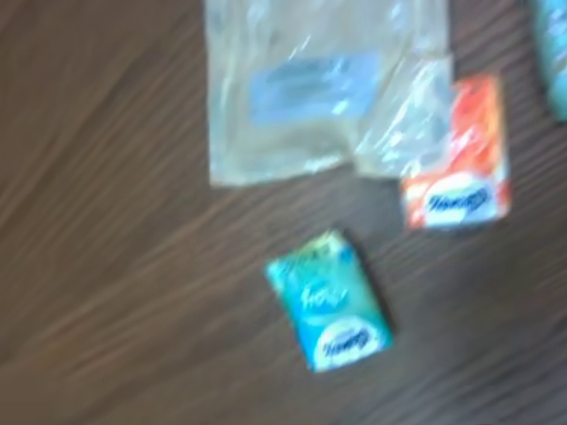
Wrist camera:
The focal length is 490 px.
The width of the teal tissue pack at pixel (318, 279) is 0.047 m.
